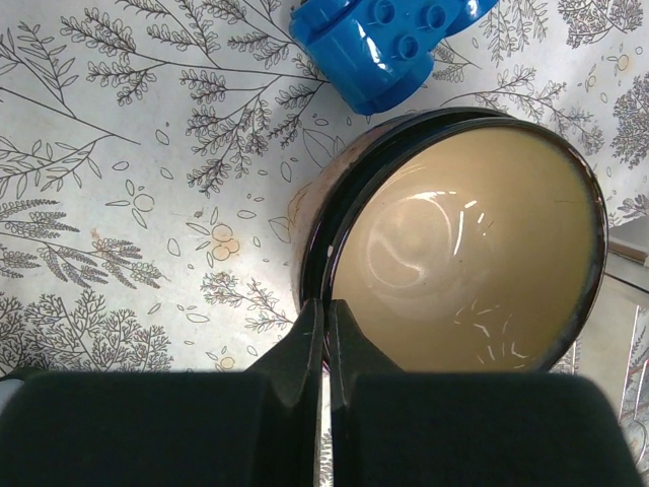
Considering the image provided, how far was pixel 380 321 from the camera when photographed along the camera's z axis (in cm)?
19.7

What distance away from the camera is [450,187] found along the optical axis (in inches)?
7.47

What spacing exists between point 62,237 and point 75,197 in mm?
18

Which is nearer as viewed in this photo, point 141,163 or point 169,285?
point 141,163

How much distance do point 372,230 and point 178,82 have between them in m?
0.102

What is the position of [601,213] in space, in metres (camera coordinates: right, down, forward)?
(0.112, -0.012, 0.172)

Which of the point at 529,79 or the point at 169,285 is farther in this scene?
the point at 529,79

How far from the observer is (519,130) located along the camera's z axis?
155 millimetres

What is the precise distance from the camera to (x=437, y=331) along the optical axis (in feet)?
0.662

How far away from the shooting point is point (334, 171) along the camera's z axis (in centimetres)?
16.0

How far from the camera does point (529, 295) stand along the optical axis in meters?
0.194

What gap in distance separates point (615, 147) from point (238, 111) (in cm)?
24.7

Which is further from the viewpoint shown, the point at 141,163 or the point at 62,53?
the point at 141,163

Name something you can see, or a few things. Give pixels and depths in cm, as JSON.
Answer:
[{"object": "tan-lined bowl", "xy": [466, 244], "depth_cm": 20.3}]

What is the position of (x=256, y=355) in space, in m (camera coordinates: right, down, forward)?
(-0.037, 0.061, 0.236)

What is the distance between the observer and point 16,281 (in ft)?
0.602

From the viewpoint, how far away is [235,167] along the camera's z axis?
20.0cm

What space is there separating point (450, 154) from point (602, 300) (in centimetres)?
13.5
